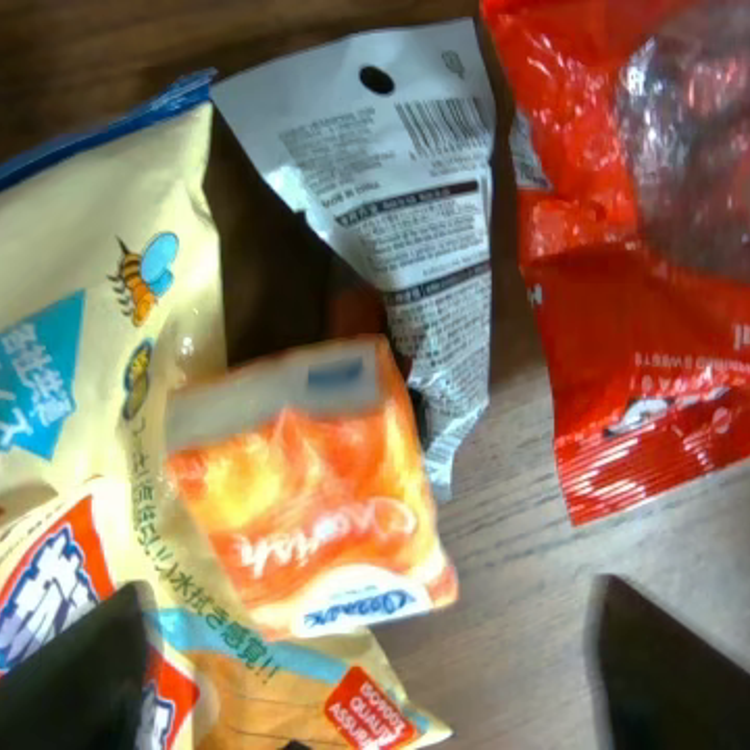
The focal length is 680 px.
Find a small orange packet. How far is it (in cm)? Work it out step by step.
Location: (294, 446)
Edges: (197, 524), (421, 464)
Apparent size = sqrt((421 - 197)**2 + (524 - 464)**2) = 232 px
True size ~ 5.1 cm
Depth = focal length * true size / apparent size = 680 * 5.1 / 232 = 14.9 cm
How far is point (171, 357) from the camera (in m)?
0.140
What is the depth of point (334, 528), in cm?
15.7
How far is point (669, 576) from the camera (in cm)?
26.8
